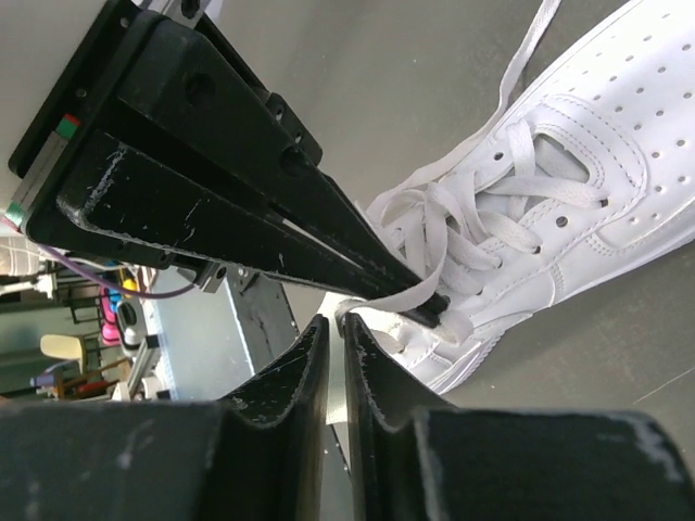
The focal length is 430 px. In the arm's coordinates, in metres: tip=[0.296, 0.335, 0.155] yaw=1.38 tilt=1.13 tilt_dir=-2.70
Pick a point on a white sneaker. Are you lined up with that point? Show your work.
White sneaker: at (580, 174)
Where the gripper would land if it went straight down: (336, 321)
Gap right in the picture ≈ 0.053 m
Gap up in the picture ≈ 0.052 m
Picture right, in the arm's axes = (cos(yaw), sin(yaw)) = (cos(1.38), sin(1.38)) = (0.190, 0.982)
Picture up, in the arm's axes = (-sin(yaw), cos(yaw)) = (-0.982, 0.190)
Move = gap right × picture right + gap up × picture up = 0.053 × (0.190, 0.982) + 0.052 × (-0.982, 0.190) = (-0.041, 0.062) m
Target = tip + move = (0.296, 0.335) + (-0.041, 0.062) = (0.255, 0.397) m
Distance to move = √((-0.041)² + 0.062²) = 0.074 m
Lined up (within 0.02 m)? 0.074 ≥ 0.02, so no
